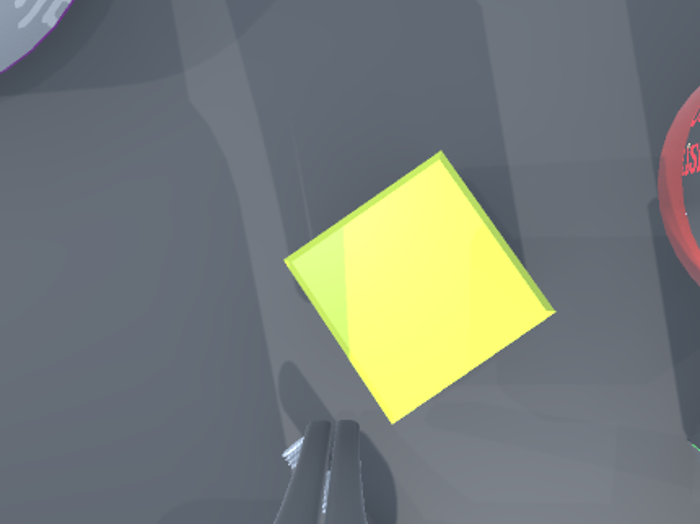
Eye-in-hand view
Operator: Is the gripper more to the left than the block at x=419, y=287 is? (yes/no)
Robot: Yes.
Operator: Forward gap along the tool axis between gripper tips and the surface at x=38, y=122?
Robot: The surface at x=38, y=122 is 1.4 in ahead.
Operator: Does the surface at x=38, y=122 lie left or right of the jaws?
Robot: Left, judging by the image.
